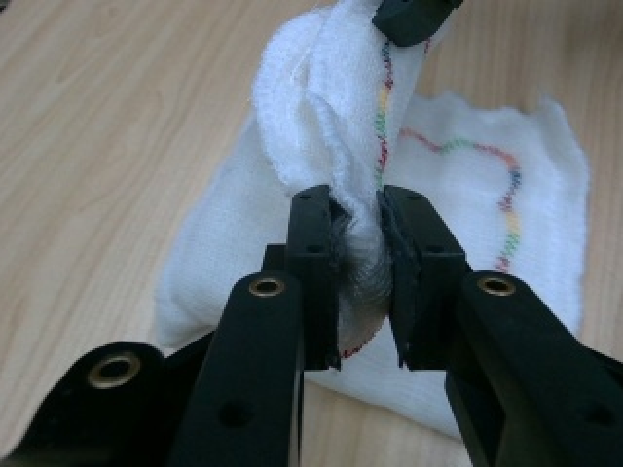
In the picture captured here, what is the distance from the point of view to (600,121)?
0.20 metres

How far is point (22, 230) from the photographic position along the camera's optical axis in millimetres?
196

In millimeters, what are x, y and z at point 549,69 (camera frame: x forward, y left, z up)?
(213, -124, 85)

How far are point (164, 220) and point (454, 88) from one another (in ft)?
0.51

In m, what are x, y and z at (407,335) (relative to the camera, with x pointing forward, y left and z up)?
(0.082, -0.019, -0.020)

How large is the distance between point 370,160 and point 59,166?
0.17m

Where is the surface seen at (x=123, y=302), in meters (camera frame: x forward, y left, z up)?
(0.174, 0.076, -0.028)

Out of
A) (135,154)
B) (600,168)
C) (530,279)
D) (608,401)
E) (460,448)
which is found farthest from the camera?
(135,154)

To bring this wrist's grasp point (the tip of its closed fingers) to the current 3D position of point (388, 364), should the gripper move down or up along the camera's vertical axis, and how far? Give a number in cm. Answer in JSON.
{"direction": "down", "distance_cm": 4.4}

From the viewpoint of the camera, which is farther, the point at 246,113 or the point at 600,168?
the point at 246,113

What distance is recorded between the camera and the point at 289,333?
2.46 inches

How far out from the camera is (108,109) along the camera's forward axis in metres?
0.23

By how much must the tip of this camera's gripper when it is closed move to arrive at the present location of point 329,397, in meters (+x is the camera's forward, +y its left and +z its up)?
(0.038, 0.007, -0.056)

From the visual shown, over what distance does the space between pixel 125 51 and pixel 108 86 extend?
0.093 feet

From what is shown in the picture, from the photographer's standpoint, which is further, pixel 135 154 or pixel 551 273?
pixel 135 154

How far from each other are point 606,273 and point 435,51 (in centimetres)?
14.1

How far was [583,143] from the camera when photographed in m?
0.19

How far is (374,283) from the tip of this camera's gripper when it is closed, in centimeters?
2.2

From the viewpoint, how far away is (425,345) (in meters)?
0.08

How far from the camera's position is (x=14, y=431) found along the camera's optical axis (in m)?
0.15

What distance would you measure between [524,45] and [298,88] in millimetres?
178

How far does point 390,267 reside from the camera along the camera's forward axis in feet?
0.30

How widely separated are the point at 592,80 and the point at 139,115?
233 mm

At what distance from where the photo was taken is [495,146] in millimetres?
193

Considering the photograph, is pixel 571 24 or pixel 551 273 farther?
pixel 571 24

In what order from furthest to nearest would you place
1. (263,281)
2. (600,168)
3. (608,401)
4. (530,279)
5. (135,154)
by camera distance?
(135,154) → (600,168) → (530,279) → (263,281) → (608,401)

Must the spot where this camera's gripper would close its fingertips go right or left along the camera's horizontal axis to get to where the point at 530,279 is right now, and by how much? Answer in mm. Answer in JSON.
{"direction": "right", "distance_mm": 72}
